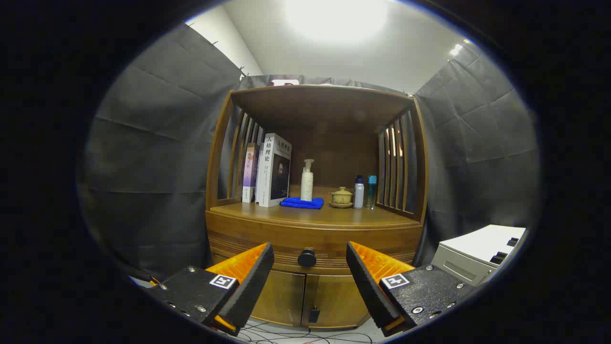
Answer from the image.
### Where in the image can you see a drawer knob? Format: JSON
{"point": [307, 258]}

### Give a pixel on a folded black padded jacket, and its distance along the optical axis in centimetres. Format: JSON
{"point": null, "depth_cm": null}

